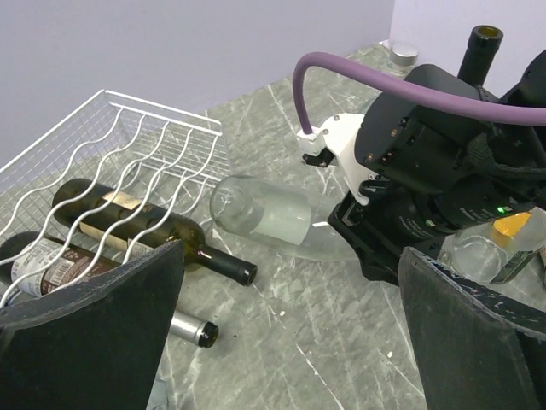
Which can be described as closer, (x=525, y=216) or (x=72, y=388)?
(x=72, y=388)

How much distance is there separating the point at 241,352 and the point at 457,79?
0.383 meters

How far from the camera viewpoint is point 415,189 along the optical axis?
0.759ft

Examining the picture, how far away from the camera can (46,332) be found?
71mm

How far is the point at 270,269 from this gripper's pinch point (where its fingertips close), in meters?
0.379

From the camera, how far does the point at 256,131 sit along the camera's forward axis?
712 millimetres

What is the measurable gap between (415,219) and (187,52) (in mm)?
551

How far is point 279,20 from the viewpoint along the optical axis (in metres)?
0.726

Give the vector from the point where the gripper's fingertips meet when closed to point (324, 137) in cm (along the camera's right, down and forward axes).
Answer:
(3.5, -7.4, 15.1)

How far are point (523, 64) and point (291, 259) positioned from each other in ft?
1.910

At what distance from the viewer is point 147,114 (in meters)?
0.552

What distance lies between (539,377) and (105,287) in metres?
0.097

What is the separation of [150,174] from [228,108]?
0.216m

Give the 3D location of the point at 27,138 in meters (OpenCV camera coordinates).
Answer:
(-0.392, -0.106, 0.625)

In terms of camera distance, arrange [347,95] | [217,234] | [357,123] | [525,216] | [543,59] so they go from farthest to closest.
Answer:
1. [347,95]
2. [217,234]
3. [525,216]
4. [357,123]
5. [543,59]

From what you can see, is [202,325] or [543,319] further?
[202,325]

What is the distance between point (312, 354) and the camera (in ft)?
1.454

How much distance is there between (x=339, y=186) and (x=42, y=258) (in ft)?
1.394

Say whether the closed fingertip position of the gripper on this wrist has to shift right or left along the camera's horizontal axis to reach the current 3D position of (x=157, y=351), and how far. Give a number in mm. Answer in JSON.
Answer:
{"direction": "left", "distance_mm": 46}

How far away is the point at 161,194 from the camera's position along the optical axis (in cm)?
62.6

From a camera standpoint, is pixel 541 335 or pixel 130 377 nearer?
pixel 541 335

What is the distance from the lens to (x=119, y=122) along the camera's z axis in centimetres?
63.0

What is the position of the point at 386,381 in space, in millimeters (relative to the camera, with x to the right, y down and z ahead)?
(132, 206, 416)

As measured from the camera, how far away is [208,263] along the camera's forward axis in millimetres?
480

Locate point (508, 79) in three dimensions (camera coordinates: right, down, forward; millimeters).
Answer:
(472, -254, 697)

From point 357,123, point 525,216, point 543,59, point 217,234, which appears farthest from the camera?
point 217,234

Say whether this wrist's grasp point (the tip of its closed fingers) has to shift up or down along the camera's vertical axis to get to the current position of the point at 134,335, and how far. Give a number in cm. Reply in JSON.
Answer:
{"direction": "down", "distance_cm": 1.8}
